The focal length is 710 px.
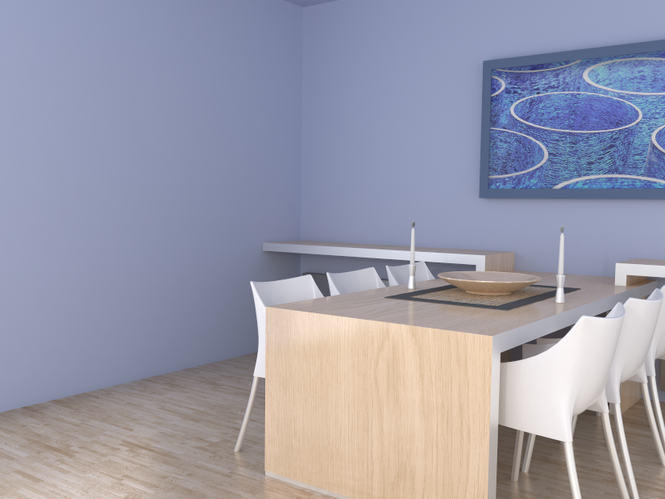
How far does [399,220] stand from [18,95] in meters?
2.69

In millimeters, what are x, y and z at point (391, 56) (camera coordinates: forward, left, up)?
(5258, -430, 1412)

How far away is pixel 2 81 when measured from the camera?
3756 mm

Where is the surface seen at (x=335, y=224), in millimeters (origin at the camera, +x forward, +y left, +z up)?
(5626, -25, 193)

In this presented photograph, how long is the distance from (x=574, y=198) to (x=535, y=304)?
5.10ft

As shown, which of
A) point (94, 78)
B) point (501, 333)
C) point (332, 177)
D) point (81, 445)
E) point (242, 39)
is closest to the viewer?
point (501, 333)

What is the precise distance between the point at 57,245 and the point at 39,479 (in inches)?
60.6

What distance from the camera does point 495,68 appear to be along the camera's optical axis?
15.5ft

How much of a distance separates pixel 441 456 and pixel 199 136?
311cm

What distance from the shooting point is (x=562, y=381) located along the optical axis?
7.88 ft

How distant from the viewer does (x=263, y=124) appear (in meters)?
5.42

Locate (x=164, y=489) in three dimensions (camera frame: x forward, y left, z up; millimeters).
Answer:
(2836, 671, -960)

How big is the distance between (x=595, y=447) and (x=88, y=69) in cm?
343

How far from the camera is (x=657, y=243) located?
4.24 metres

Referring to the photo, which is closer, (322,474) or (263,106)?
(322,474)

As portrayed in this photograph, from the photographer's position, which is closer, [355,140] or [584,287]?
[584,287]

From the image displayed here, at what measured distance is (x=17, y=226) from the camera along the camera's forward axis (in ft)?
12.7

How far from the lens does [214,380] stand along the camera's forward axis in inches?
180

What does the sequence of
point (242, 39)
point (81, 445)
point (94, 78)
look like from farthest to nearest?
point (242, 39)
point (94, 78)
point (81, 445)

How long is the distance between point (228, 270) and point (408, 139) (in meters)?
1.61

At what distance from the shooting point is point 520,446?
9.69ft

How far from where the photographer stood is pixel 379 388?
104 inches

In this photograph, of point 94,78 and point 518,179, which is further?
point 518,179
